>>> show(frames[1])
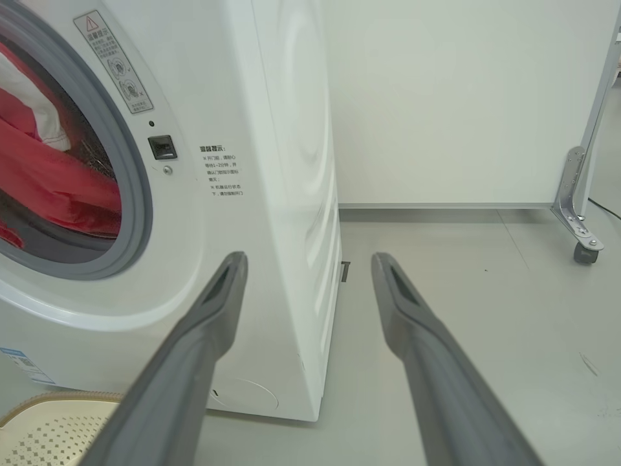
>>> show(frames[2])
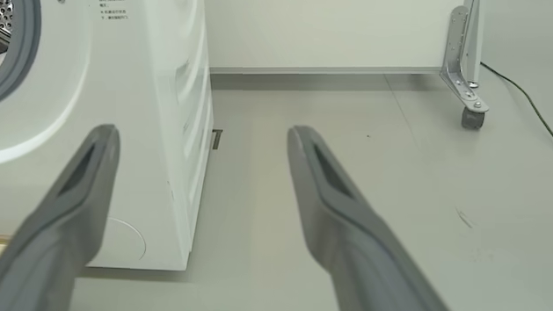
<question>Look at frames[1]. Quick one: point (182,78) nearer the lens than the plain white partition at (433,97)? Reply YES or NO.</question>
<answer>YES</answer>
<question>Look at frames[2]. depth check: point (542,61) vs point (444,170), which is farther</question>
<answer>point (542,61)</answer>
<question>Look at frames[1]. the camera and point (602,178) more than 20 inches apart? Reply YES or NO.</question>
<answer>YES</answer>
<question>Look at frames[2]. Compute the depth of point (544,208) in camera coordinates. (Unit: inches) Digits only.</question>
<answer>36.3</answer>
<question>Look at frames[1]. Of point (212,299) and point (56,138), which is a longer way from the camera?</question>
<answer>point (56,138)</answer>
